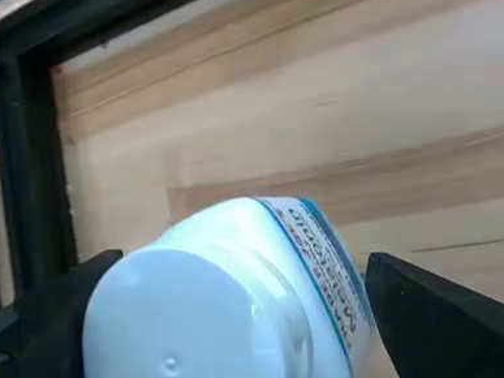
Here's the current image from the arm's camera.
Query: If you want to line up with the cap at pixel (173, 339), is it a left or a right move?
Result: left
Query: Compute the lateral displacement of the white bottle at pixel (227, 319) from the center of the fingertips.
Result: left: 0.3in
